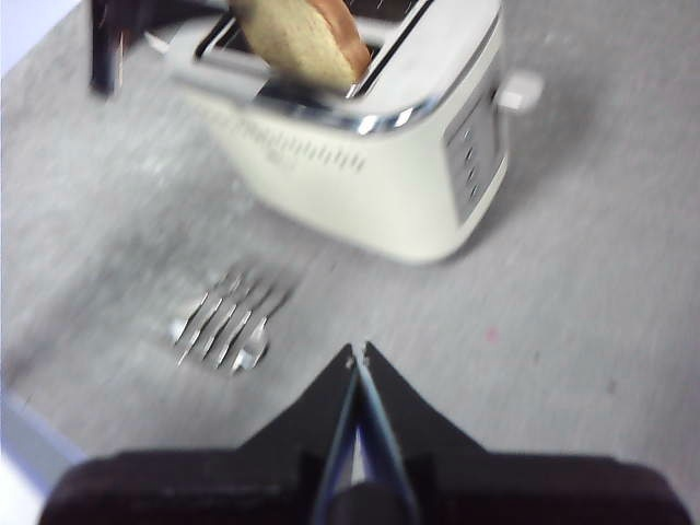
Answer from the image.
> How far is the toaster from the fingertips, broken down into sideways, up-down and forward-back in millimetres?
right 19; up 15; forward 213
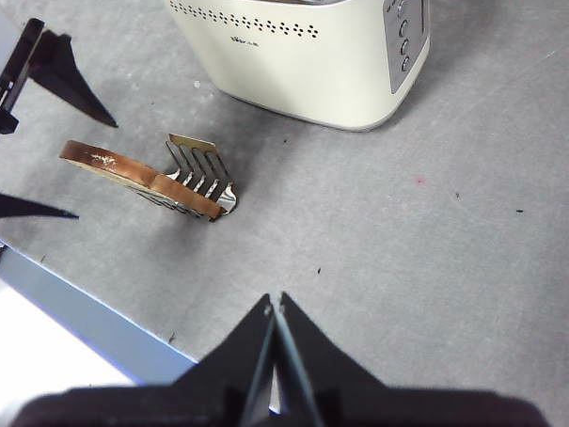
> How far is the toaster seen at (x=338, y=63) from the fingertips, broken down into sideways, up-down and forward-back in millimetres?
right 53; up 67; forward 286
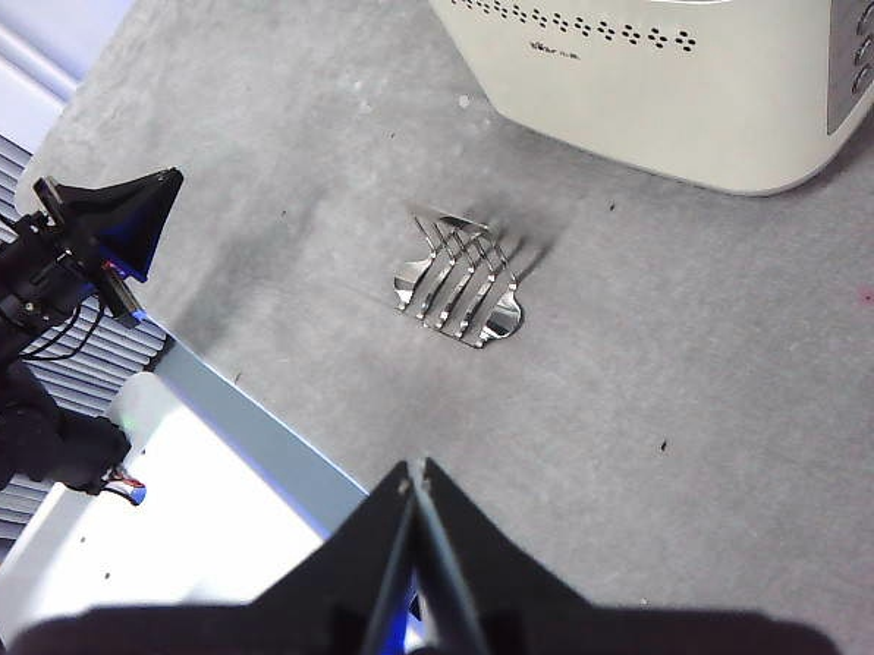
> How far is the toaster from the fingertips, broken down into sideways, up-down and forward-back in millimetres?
right 150; up 70; forward 231
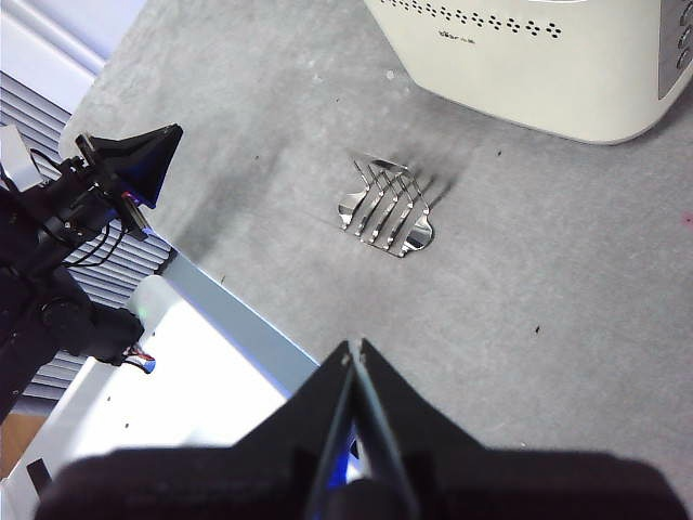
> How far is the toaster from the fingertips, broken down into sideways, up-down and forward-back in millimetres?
right 150; up 70; forward 231
